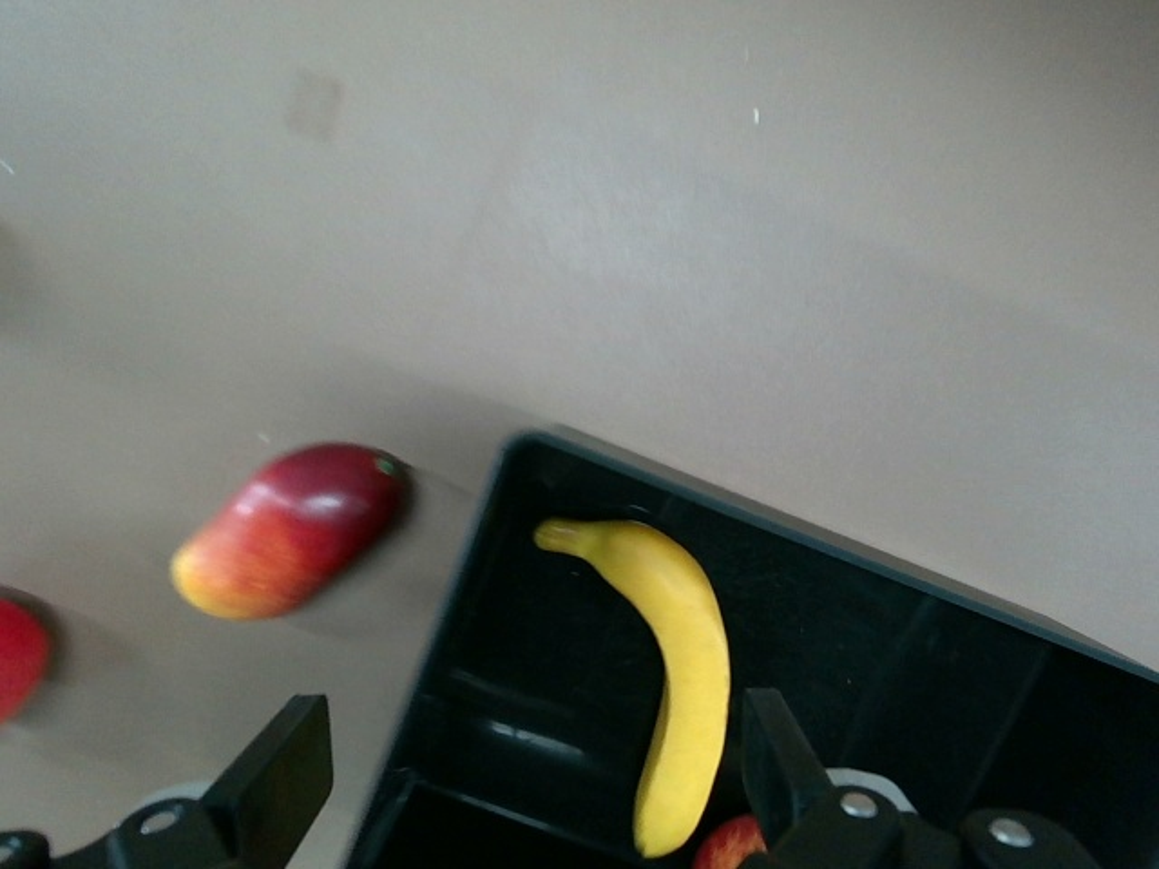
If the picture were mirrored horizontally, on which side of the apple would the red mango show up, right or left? right
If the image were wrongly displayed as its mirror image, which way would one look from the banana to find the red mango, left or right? right
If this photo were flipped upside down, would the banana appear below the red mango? no
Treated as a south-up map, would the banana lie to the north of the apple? no
